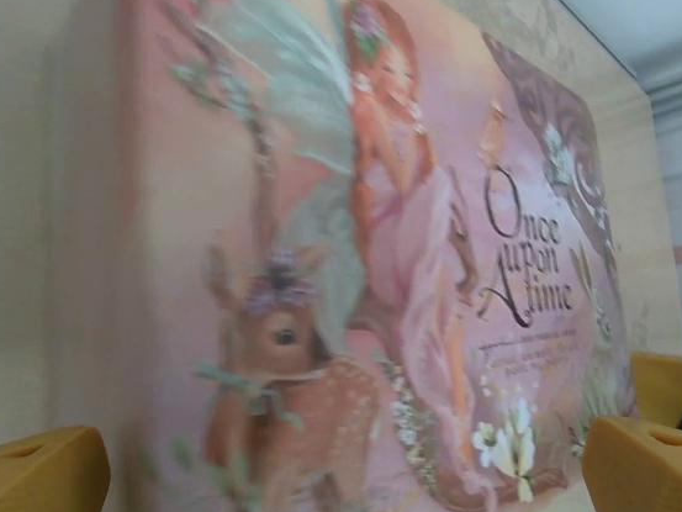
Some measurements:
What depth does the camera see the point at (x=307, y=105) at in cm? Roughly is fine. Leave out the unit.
12
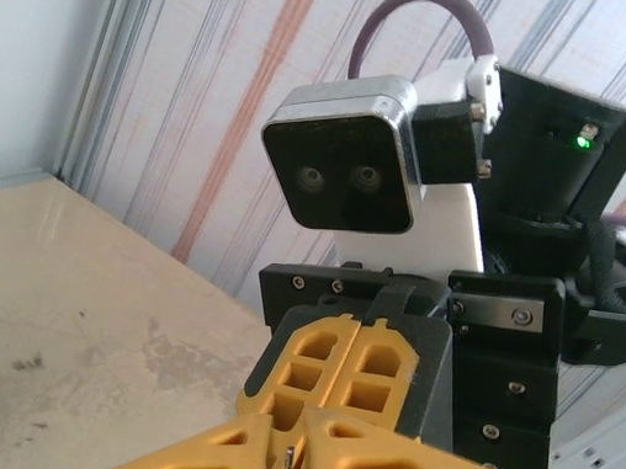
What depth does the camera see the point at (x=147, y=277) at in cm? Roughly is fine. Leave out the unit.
67
